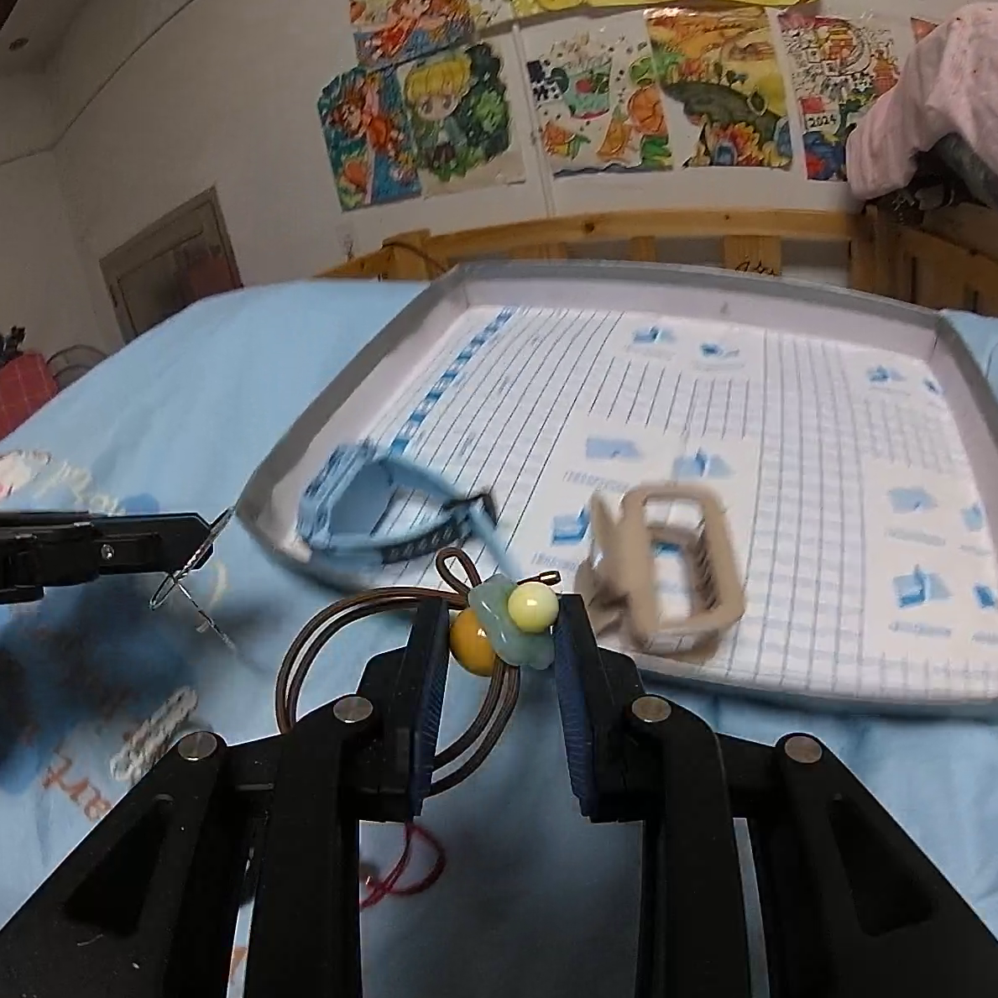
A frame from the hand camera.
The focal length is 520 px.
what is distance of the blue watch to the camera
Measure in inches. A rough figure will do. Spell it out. Eight inches
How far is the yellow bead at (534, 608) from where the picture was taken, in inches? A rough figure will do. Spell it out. Four inches
